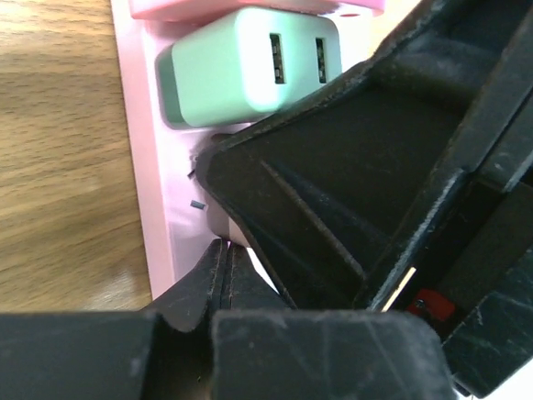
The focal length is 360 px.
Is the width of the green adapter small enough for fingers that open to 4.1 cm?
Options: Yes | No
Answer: Yes
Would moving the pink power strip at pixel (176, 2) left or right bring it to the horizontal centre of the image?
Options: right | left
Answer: right
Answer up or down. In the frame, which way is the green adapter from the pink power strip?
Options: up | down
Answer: down
